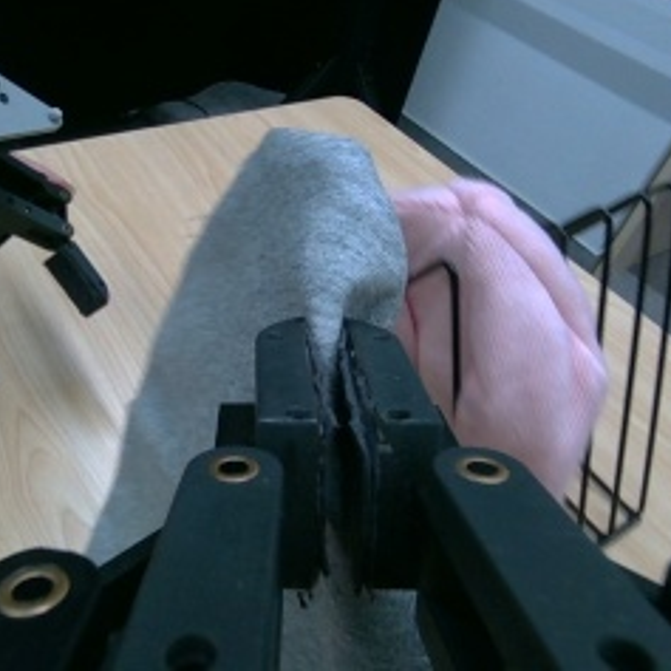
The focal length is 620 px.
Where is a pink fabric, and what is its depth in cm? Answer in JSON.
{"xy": [525, 411], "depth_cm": 22.5}
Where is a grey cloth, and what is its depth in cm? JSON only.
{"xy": [298, 253], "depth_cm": 12.4}
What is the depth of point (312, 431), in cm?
7.8
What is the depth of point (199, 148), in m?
0.60
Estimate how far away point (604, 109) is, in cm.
137.0
